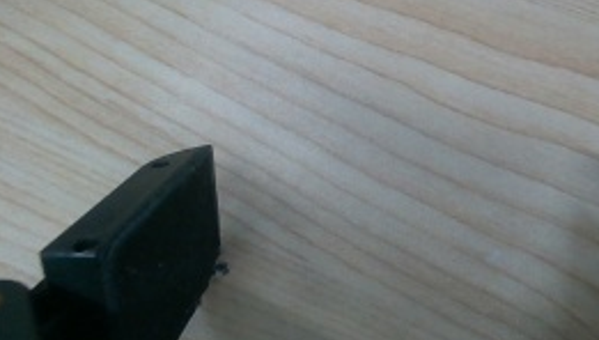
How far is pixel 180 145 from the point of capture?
119mm

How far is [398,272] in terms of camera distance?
0.099m

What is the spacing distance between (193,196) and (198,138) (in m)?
0.037

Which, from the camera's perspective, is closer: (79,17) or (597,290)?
(597,290)

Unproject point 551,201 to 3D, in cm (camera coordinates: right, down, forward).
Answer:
(5.4, 0.7, 10.0)

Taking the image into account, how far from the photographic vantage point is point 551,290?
93 millimetres

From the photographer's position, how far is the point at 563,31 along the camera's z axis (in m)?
0.119

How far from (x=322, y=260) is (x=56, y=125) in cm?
7.2

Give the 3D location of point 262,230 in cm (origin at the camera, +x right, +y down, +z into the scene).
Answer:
(-0.7, 1.3, 10.7)

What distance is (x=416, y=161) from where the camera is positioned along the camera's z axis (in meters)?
0.109

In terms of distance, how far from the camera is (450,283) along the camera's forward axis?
9.6 cm

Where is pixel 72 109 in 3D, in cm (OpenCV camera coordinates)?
(-5.4, -1.5, 12.8)

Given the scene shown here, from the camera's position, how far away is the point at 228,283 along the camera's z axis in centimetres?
10.3

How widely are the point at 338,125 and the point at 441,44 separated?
0.035 meters

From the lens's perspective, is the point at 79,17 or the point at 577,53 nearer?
the point at 577,53

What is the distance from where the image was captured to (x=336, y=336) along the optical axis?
9.6 centimetres

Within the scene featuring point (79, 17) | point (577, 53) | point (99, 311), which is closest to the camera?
point (99, 311)

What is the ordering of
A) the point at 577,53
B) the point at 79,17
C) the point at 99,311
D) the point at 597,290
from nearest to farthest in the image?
1. the point at 99,311
2. the point at 597,290
3. the point at 577,53
4. the point at 79,17

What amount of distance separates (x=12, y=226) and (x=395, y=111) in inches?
3.43

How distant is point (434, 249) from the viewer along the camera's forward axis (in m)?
0.100

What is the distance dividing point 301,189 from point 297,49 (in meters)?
0.039

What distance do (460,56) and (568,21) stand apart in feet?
0.102
